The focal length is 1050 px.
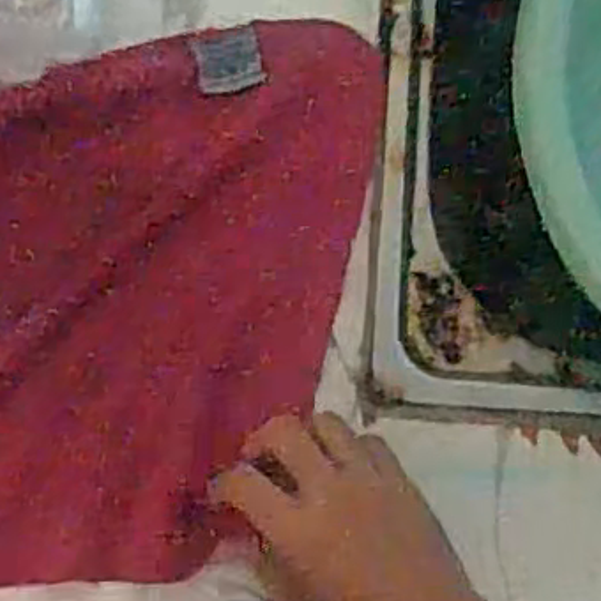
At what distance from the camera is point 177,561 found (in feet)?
1.664

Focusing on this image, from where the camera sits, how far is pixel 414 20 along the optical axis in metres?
0.576

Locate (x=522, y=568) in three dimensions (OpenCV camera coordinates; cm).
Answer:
(11.0, 13.3, 51.6)

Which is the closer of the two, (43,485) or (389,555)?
(389,555)

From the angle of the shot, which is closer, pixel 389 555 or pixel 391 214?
pixel 389 555

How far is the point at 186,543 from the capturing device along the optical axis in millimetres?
509

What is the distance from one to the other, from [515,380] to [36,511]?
0.822 ft

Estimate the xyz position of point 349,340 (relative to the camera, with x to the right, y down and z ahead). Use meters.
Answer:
(0.025, 0.020, 0.532)

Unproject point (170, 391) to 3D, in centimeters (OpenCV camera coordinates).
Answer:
(-6.5, 4.6, 52.2)

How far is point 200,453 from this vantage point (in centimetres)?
51.8

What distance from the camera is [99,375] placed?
0.519 meters

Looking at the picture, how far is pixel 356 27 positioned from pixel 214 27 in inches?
3.01

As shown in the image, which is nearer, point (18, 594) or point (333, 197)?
point (18, 594)

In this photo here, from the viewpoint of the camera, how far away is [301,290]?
536mm

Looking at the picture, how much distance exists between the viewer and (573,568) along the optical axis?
0.521 metres

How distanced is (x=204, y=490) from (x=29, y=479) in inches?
3.33

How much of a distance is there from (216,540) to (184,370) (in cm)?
8.5

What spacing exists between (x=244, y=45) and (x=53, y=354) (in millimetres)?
187

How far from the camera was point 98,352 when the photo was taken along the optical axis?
0.520m

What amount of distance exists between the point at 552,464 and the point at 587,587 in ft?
0.207

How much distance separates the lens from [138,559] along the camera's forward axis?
1.662 feet
